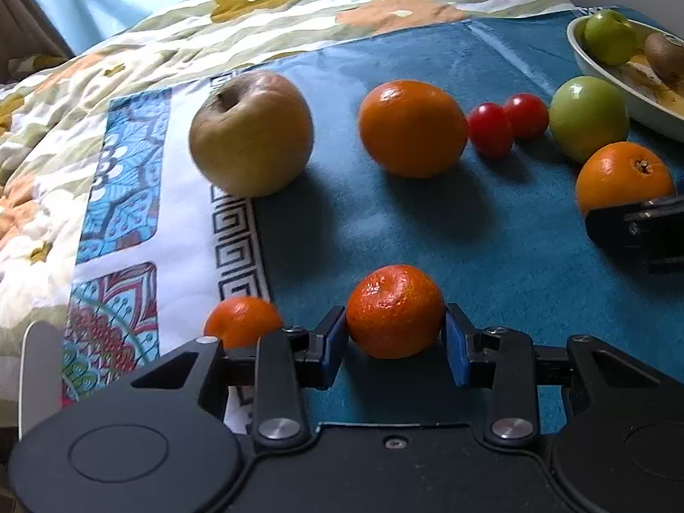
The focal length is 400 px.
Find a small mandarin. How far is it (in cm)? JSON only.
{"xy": [395, 311], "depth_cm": 13.5}
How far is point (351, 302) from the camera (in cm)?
14.5
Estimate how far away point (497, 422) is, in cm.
6.4
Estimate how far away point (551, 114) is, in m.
0.226
